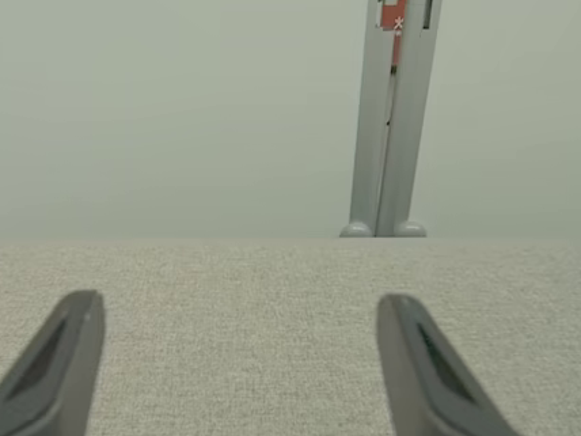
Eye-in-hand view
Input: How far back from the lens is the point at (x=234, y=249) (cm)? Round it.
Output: I'd estimate 45 cm.
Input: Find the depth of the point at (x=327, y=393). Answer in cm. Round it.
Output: Estimated at 31 cm.
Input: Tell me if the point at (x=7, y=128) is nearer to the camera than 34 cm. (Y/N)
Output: N
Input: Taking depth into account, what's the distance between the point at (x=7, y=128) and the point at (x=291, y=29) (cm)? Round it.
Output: Somewhere around 33 cm.
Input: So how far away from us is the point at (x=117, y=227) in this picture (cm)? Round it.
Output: I'd estimate 79 cm.
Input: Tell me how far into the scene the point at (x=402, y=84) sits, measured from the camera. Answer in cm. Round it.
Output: It's roughly 76 cm from the lens.
